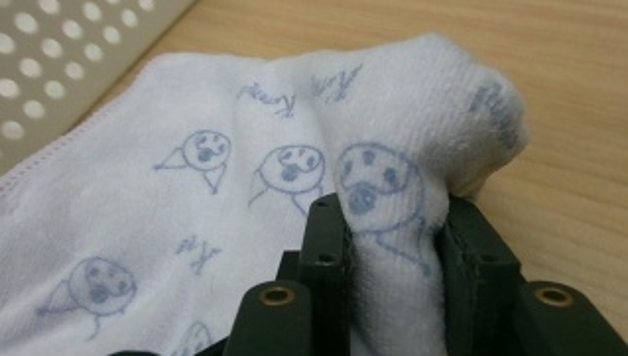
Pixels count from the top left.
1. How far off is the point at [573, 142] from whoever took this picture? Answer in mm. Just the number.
143
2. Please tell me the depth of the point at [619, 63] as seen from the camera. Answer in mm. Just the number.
155
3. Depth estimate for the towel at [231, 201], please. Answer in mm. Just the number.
123
